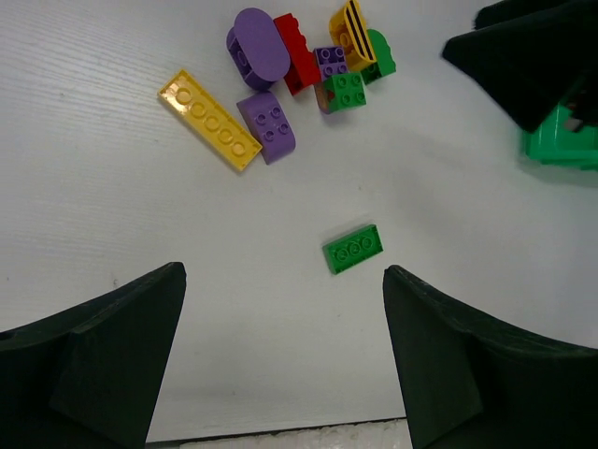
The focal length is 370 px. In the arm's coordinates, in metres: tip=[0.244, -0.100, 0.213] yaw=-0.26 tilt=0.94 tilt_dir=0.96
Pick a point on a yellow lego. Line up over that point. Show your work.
Yellow lego: at (185, 95)
Spot straight below the gripper: (198, 243)
Gap right in the image: about -0.013 m
Gap up in the image: about 0.127 m
Image right, in the arm's axes = (cos(yaw), sin(yaw)) = (cos(-0.26), sin(-0.26)) = (0.966, -0.257)
Image up, in the arm's axes = (-sin(yaw), cos(yaw)) = (0.257, 0.966)
Move = gap right * image right + gap up * image up = -0.013 * (0.966, -0.257) + 0.127 * (0.257, 0.966) = (0.020, 0.126) m
Target = tip + move = (0.244, -0.100) + (0.020, 0.126) = (0.264, 0.026) m
Distance to move = sqrt(0.020^2 + 0.126^2) = 0.128 m
Lined up before the move (within 0.02 m)? 0.128 >= 0.02, so no
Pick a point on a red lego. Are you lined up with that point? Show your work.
Red lego: at (304, 72)
Spot straight below the gripper: (198, 243)
Gap right in the image: about 0.086 m
Gap up in the image: about 0.153 m
Image right, in the arm's axes = (cos(yaw), sin(yaw)) = (cos(-0.26), sin(-0.26)) = (0.966, -0.257)
Image up, in the arm's axes = (-sin(yaw), cos(yaw)) = (0.257, 0.966)
Move = gap right * image right + gap up * image up = 0.086 * (0.966, -0.257) + 0.153 * (0.257, 0.966) = (0.122, 0.126) m
Target = tip + move = (0.244, -0.100) + (0.122, 0.126) = (0.366, 0.026) m
Distance to move = sqrt(0.122^2 + 0.126^2) = 0.175 m
Lined up (within 0.02 m)? 0.175 >= 0.02, so no
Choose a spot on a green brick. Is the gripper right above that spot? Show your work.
Green brick: at (348, 252)
Spot straight below the gripper: (198, 243)
Gap right in the image: about 0.148 m
Gap up in the image: about -0.011 m
Image right, in the arm's axes = (cos(yaw), sin(yaw)) = (cos(-0.26), sin(-0.26)) = (0.966, -0.257)
Image up, in the arm's axes = (-sin(yaw), cos(yaw)) = (0.257, 0.966)
Move = gap right * image right + gap up * image up = 0.148 * (0.966, -0.257) + (-0.011) * (0.257, 0.966) = (0.140, -0.049) m
Target = tip + move = (0.244, -0.100) + (0.140, -0.049) = (0.384, -0.149) m
Distance to move = sqrt(0.140^2 + (-0.049)^2) = 0.148 m
Lined up (within 0.02 m)? 0.148 >= 0.02, so no
